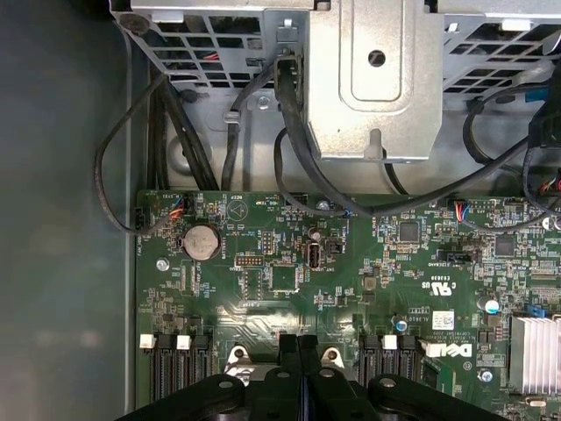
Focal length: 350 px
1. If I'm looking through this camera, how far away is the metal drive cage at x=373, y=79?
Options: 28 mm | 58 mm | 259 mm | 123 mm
123 mm
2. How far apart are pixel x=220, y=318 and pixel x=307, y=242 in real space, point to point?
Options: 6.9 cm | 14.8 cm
6.9 cm
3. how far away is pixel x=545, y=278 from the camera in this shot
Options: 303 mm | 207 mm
207 mm
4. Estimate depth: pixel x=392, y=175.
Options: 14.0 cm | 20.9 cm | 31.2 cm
20.9 cm
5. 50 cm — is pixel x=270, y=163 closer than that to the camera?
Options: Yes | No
Yes
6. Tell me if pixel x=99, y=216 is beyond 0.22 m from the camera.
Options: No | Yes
No
